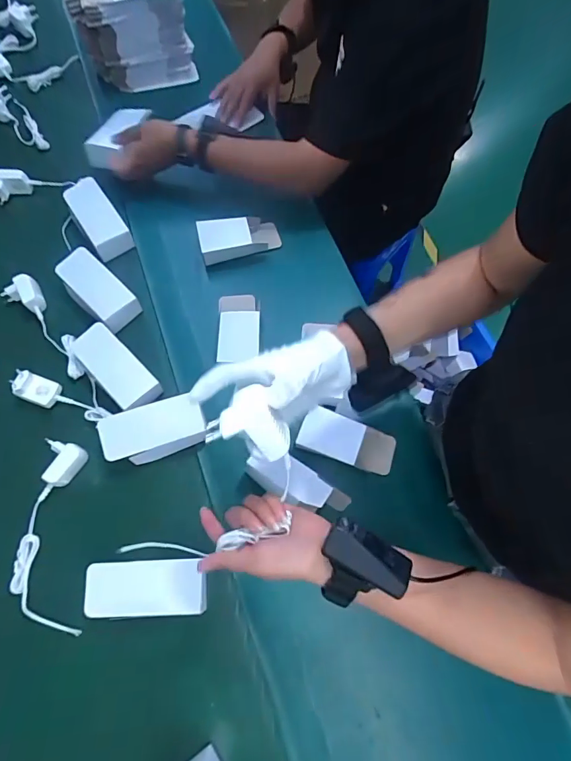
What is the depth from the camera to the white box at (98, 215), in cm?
75.1
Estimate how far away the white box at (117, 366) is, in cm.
64.5
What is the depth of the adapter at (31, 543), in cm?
57.0
